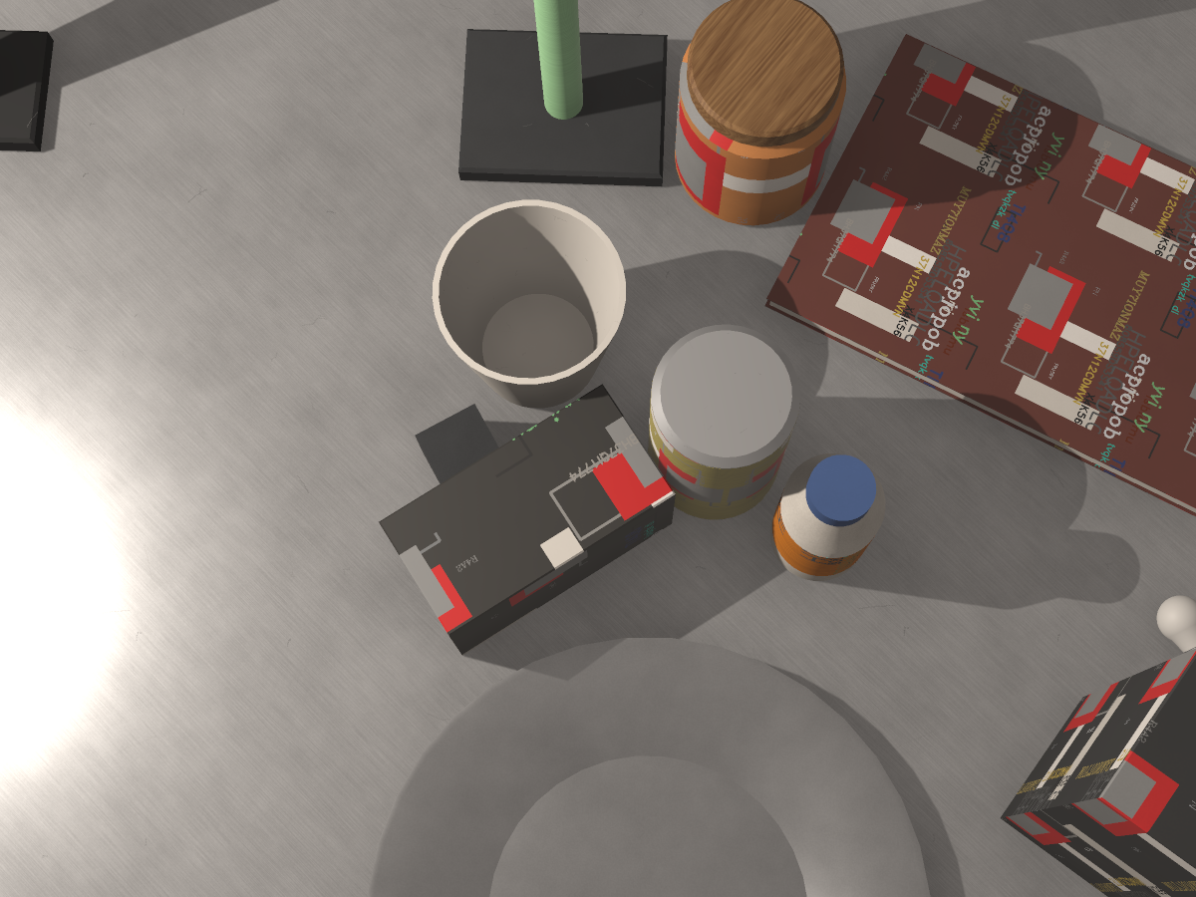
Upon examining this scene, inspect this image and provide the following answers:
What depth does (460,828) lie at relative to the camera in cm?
87.7

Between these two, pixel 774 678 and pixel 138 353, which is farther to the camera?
pixel 138 353

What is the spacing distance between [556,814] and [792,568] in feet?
0.54

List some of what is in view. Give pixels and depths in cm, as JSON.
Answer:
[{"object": "can", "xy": [722, 419], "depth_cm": 80.8}, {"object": "cube", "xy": [456, 443], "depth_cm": 89.9}]

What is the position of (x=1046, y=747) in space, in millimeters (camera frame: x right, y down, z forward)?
(217, 145, 893)

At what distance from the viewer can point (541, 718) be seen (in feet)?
2.91

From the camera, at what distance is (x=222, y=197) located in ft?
3.17

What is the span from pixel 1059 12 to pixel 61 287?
54.6 centimetres

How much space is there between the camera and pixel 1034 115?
0.96 metres

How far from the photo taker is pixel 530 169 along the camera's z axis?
3.120 ft

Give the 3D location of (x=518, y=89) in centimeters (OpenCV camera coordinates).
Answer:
(-4.1, -18.7, 96.2)

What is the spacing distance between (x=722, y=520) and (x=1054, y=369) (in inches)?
7.23

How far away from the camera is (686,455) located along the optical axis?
808mm

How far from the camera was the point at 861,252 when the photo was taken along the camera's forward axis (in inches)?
37.01

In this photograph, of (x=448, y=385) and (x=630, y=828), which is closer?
(x=630, y=828)

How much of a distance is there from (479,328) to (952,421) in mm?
243

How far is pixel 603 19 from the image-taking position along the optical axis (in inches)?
38.84
